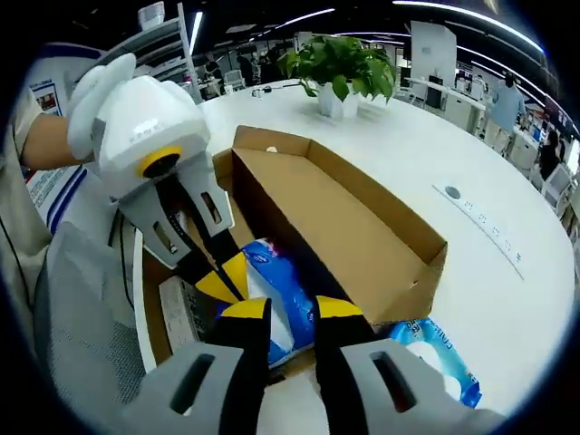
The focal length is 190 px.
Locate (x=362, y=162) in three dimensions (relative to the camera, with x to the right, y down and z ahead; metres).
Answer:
(0.150, -0.107, 0.369)

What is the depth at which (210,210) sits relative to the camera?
0.139 meters

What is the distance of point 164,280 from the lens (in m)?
0.170

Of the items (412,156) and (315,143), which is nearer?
(315,143)

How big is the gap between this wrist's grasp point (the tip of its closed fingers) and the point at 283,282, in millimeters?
41

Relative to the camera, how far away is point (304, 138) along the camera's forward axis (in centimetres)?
34.0

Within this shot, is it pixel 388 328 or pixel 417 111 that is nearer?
pixel 388 328

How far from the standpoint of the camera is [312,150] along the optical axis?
1.134 ft

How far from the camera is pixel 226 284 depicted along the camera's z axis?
142mm

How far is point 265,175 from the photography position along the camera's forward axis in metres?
0.228

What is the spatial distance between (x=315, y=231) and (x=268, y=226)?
0.245 feet

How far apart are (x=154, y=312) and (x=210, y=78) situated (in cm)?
622.9

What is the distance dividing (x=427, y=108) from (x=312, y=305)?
15.434ft

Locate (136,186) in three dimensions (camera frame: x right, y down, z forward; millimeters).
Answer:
(-87, -16, 80)

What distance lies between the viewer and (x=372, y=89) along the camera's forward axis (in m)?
0.445

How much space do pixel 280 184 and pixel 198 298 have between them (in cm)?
15.7

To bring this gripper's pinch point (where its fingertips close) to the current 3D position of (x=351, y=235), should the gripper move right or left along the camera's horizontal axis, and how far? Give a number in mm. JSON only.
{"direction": "right", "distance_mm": 48}

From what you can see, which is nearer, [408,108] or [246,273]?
[246,273]

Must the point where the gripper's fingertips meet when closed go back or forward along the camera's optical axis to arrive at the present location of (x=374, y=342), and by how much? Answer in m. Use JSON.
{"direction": "back", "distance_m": 0.073}

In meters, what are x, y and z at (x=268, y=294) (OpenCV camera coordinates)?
(-0.020, 0.071, 0.156)

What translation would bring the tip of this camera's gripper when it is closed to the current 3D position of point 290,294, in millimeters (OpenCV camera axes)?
(-12, 14, 28)

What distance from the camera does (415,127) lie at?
0.500m

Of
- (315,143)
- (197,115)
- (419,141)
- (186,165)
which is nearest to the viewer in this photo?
(197,115)

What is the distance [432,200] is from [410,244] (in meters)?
0.137

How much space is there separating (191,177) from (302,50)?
59.6cm

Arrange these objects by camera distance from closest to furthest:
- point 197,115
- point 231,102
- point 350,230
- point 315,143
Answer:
point 197,115
point 350,230
point 315,143
point 231,102

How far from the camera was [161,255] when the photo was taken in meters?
0.113
